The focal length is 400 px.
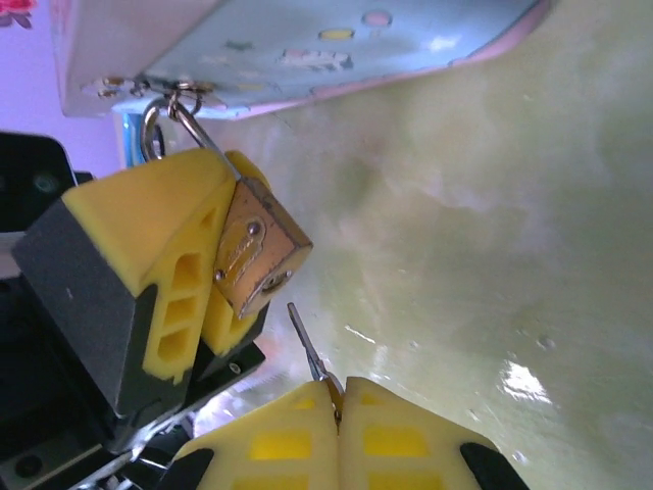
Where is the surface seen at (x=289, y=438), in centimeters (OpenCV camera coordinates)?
(-0.7, 3.3, 6.8)

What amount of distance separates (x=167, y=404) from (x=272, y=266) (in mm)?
55

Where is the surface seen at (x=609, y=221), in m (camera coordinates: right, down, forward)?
(0.052, -0.005, 0.072)

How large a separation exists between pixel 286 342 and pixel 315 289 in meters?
0.047

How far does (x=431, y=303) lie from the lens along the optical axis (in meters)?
0.113

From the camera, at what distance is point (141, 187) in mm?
99

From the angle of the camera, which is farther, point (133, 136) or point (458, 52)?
point (133, 136)

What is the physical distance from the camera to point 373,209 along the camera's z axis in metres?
0.128

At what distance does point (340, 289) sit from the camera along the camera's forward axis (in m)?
0.151

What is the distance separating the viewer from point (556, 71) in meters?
0.076

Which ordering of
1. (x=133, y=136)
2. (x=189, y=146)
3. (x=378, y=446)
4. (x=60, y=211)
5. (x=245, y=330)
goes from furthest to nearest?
1. (x=133, y=136)
2. (x=189, y=146)
3. (x=245, y=330)
4. (x=60, y=211)
5. (x=378, y=446)

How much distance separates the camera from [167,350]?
11.1 centimetres

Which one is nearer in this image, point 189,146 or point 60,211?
point 60,211

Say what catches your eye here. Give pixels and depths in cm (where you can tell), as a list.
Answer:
- key (304, 342)
- padlock (255, 255): 10.3 cm

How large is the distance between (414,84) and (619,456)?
96mm

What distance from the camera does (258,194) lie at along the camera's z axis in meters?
0.102

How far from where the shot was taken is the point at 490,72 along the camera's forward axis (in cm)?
8.8
